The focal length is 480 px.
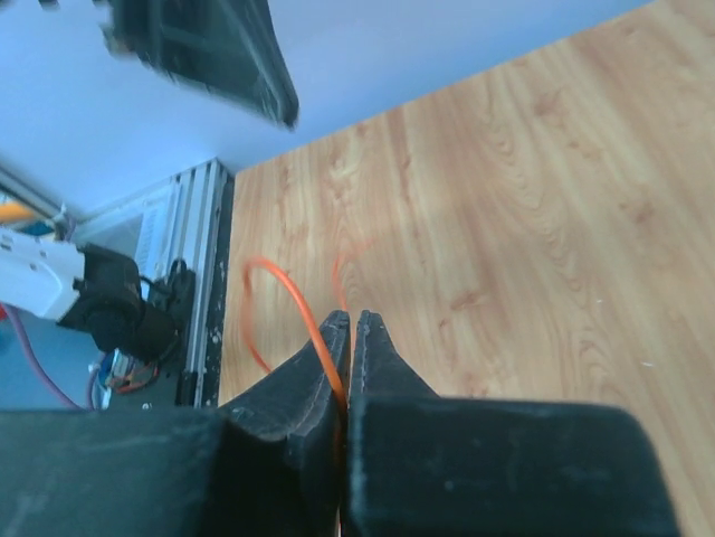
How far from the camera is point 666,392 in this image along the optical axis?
0.35 meters

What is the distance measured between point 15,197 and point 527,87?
782 mm

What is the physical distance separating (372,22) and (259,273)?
346mm

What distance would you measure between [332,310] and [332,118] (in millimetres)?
321

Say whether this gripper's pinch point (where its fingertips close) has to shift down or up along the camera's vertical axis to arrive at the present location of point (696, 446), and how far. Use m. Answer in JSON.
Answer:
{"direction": "down", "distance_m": 0.109}

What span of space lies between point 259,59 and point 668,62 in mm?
490

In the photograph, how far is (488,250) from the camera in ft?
1.58

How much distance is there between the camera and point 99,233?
0.79 m

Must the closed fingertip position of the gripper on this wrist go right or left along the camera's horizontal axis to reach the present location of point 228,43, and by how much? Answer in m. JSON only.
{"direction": "left", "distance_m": 0.061}

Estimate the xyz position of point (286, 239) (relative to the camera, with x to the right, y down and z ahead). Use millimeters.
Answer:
(-89, -36, 607)

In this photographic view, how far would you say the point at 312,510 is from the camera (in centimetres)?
6.7

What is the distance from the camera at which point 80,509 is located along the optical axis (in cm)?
3.1

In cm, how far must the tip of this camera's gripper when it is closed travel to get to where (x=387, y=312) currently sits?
34.5

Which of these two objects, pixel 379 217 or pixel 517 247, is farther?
pixel 379 217

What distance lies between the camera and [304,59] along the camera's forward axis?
63.4 cm

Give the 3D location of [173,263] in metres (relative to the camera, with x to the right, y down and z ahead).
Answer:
(-0.248, -0.007, 0.653)

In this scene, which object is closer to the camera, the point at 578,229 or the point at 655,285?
the point at 655,285

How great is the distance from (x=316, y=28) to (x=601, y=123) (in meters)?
0.36

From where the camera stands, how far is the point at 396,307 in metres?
0.49

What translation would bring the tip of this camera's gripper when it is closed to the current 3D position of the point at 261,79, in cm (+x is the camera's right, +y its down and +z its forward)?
(-4.4, -10.9, 8.5)

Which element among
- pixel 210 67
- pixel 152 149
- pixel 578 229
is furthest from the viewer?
pixel 152 149

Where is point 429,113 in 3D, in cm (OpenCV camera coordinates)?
(9.4, -20.2, 62.1)

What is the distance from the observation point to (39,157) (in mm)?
732

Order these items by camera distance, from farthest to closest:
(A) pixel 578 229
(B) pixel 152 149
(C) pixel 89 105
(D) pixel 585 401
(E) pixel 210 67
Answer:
(B) pixel 152 149, (C) pixel 89 105, (A) pixel 578 229, (D) pixel 585 401, (E) pixel 210 67

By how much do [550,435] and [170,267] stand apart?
688mm

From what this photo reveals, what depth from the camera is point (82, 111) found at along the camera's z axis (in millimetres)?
674

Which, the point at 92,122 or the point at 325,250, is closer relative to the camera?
the point at 325,250
